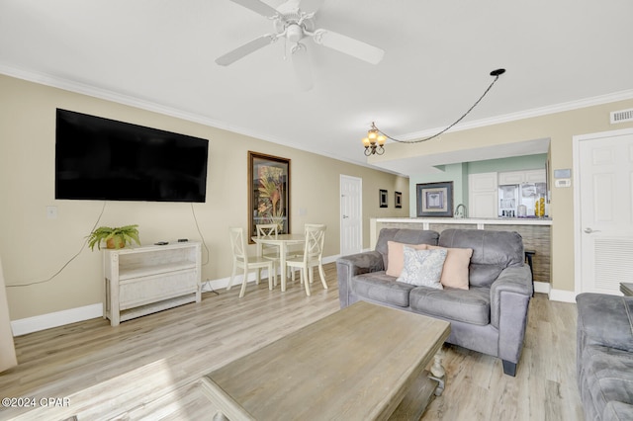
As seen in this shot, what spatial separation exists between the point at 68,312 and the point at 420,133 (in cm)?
519

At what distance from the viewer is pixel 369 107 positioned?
3363 mm

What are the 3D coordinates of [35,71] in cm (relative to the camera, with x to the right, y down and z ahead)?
(-266, -131, 248)

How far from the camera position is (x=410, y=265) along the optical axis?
8.11 ft

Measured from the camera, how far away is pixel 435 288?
228 cm

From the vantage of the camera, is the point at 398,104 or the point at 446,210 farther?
the point at 446,210

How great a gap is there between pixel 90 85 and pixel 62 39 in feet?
2.75

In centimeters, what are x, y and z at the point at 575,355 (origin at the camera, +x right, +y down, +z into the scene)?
(198, 111, 201)

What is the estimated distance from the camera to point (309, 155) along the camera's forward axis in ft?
17.7

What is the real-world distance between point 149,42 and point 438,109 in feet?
10.5

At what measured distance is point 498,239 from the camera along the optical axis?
2.44 meters

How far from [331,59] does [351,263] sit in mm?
1917

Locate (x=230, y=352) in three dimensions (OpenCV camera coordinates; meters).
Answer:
(-0.69, 1.15, 2.12)

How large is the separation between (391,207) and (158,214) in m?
6.53

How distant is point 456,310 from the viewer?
6.48 ft

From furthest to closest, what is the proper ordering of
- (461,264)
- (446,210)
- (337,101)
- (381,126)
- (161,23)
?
(446,210), (381,126), (337,101), (461,264), (161,23)

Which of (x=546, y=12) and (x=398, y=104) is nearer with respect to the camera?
(x=546, y=12)

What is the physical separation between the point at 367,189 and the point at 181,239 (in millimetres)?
4989

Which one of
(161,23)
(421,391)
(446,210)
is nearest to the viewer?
(421,391)

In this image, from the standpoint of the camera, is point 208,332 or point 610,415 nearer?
point 610,415

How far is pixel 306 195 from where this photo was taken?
530 cm

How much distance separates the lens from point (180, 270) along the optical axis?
10.3 feet

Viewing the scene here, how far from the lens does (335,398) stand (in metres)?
1.00
